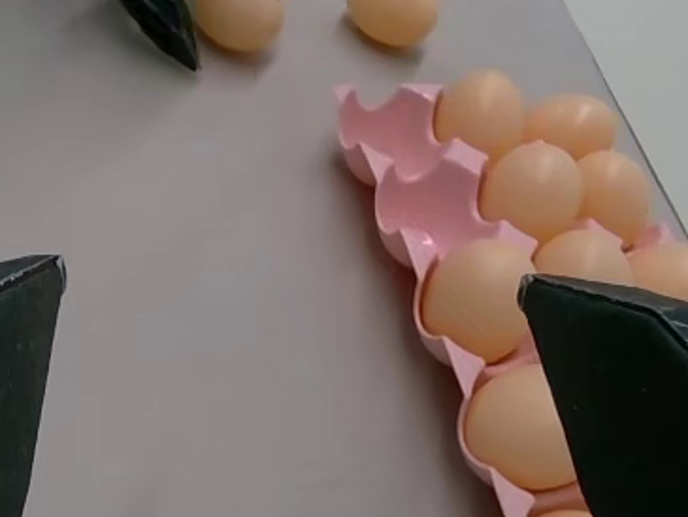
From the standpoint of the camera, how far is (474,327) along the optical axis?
26.2 centimetres

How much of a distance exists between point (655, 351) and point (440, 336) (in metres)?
0.191

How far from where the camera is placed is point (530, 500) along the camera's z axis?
0.239 metres

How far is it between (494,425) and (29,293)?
0.192 m

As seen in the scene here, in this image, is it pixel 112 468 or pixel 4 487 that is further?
pixel 112 468

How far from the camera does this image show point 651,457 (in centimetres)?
8.0

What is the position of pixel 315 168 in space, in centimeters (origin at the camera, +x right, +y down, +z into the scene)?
(-1.3, -4.0, 32.9)

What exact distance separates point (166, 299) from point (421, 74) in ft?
0.669

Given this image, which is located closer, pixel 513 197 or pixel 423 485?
pixel 423 485

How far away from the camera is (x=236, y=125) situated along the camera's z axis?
0.326 m

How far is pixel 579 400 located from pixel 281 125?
261mm

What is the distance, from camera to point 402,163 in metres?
0.334

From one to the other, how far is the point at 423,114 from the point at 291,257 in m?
0.095

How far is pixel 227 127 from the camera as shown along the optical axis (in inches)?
12.73

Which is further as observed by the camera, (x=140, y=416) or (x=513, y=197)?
(x=513, y=197)

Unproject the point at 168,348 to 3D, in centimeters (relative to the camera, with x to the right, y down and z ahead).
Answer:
(-6.0, 3.1, 25.1)

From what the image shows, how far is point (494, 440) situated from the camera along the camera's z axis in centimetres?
24.5

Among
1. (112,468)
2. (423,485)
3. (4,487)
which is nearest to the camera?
(4,487)

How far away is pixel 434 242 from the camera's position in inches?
12.35

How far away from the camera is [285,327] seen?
27.6 centimetres

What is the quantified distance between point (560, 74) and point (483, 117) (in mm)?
142

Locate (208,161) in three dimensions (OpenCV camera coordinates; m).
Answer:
(-0.057, -0.041, 0.308)

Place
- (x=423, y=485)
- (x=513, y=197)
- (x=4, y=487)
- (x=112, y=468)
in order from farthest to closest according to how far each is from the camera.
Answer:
1. (x=513, y=197)
2. (x=423, y=485)
3. (x=112, y=468)
4. (x=4, y=487)
